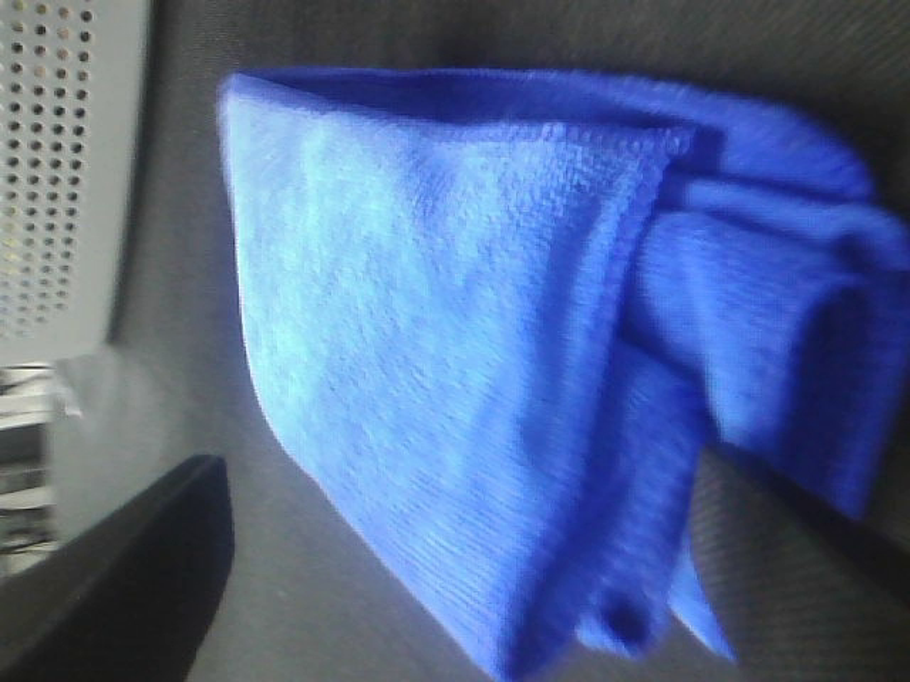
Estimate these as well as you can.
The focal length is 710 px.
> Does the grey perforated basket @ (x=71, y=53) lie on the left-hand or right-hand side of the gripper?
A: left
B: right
A
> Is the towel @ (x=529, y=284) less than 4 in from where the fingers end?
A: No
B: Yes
B
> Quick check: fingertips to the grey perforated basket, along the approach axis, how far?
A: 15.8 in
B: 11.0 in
B
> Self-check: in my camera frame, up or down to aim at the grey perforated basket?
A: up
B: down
A
